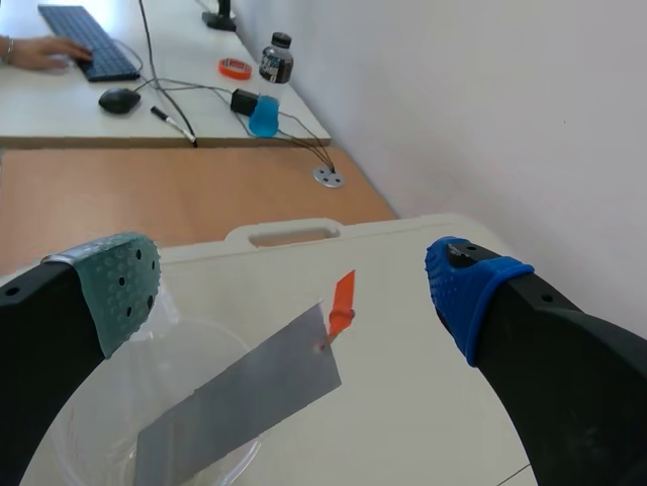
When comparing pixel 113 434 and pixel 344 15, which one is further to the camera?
pixel 344 15

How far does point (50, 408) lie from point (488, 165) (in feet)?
2.219

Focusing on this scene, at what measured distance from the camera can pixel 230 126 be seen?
89.7 cm

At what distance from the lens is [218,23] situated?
4.214 ft

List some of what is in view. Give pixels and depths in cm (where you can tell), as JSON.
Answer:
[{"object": "handle", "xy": [343, 294]}, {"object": "grey metal plate", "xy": [238, 394], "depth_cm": 19.3}]

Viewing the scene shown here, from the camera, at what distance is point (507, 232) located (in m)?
0.645

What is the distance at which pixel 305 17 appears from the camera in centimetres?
105.2

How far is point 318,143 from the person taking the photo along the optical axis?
3.207 feet

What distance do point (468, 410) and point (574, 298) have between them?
1.161 ft

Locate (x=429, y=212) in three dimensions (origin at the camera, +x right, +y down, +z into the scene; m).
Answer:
(0.197, -0.057, 0.787)

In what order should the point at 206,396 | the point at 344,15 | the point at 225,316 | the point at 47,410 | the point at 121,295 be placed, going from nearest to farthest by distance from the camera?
1. the point at 47,410
2. the point at 121,295
3. the point at 206,396
4. the point at 225,316
5. the point at 344,15

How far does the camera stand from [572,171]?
0.545 m

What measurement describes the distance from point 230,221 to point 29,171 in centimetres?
33.6

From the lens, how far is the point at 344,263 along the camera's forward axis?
0.393m

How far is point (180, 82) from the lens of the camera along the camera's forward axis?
967mm

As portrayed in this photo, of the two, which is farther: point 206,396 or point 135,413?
point 135,413

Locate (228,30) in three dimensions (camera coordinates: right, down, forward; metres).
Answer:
(-0.337, -0.699, 1.308)

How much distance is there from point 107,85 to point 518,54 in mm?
827
